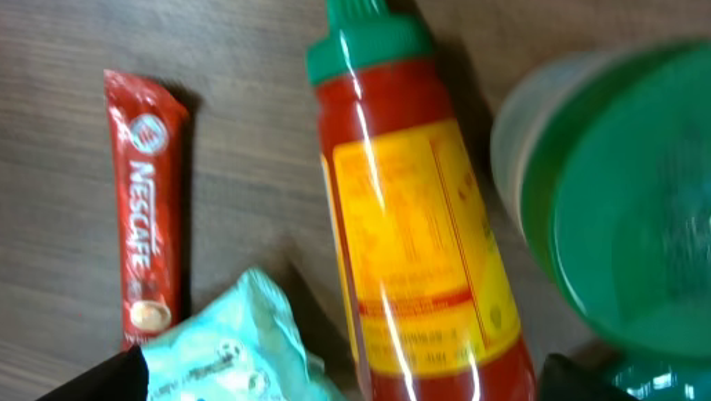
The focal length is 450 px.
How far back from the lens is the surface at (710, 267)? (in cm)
9.0cm
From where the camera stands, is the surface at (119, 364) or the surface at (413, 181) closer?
the surface at (119, 364)
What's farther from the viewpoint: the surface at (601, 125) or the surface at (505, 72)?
the surface at (505, 72)
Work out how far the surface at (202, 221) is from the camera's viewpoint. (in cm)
19.7cm
